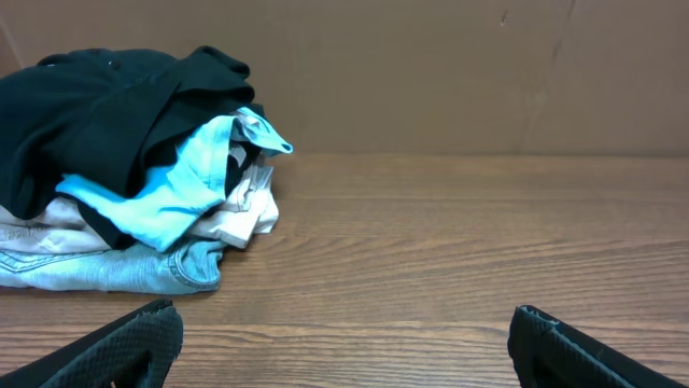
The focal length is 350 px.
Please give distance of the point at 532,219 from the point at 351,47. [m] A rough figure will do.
Roughly 0.35 m.
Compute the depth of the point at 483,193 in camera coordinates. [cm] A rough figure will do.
The camera is 51 cm from the point at 483,193.
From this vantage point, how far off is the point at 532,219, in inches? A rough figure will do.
Estimated at 18 in.
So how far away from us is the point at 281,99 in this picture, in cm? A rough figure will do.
About 56 cm from the camera.
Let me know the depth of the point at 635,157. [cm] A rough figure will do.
Looks like 64 cm.
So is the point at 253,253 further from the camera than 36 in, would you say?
no
